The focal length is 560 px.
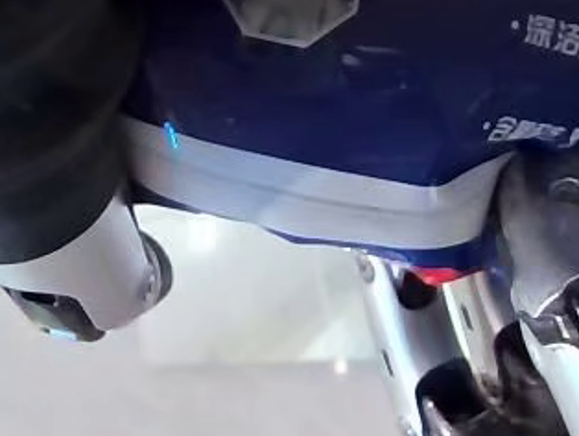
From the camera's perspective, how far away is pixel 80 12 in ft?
0.17

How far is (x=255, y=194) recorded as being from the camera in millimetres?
74

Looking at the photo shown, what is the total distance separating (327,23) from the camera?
65mm

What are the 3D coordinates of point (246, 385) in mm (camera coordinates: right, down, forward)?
(-74, 275, 951)

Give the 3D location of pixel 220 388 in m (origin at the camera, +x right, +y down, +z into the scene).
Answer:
(-0.120, 0.289, 0.970)

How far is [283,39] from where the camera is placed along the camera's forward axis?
2.57 inches

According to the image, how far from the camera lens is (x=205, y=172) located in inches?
2.82

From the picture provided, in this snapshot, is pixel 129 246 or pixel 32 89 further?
pixel 129 246

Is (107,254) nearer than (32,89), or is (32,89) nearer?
(32,89)

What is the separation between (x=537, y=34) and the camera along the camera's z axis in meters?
0.07

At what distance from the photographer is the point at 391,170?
2.89 inches

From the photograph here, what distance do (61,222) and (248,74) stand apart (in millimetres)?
29

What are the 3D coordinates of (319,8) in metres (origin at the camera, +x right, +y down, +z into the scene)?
(0.004, -0.025, 0.065)

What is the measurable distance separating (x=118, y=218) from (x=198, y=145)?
15 millimetres

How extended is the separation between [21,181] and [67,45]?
16mm

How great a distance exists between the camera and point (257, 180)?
7.3 cm

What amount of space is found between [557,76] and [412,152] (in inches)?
0.76

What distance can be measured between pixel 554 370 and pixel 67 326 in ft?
0.20

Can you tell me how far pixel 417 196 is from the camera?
75mm
